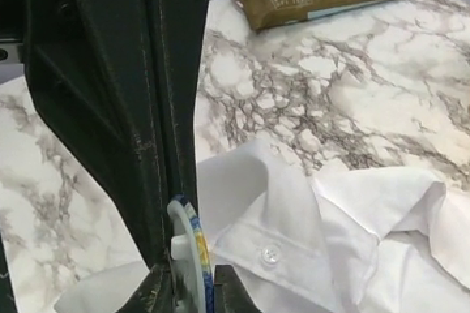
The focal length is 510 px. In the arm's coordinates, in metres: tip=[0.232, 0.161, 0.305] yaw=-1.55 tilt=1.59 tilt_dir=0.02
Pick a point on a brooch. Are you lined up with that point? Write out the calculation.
Brooch: pixel (192, 273)
Going straight down, the gripper lands at: (195, 277)
Offset right in the picture: about 0.002 m
Offset up in the picture: about -0.007 m
Picture right, in the arm's axes = (cos(yaw), sin(yaw)) = (cos(-1.55), sin(-1.55)) = (0.021, -1.000)
Picture up, in the arm's axes = (-sin(yaw), cos(yaw)) = (1.000, 0.021)
Move = offset right * picture right + offset up * picture up = 0.002 * (0.021, -1.000) + (-0.007) * (1.000, 0.021) = (-0.007, -0.002) m
Target = tip + move = (0.232, 0.161) + (-0.007, -0.002) = (0.225, 0.159) m
Distance to move = sqrt((-0.007)^2 + (-0.002)^2) = 0.007 m
Lined up (within 0.02 m)? 0.007 < 0.02, so yes
